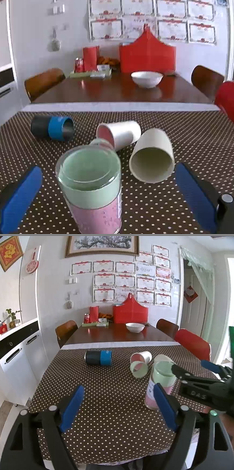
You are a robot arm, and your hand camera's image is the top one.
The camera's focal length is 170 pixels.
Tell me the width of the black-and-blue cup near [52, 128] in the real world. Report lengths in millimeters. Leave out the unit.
66
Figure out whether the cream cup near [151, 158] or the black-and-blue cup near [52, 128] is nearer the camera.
cream cup
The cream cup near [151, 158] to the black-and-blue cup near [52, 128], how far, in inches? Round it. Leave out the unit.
10
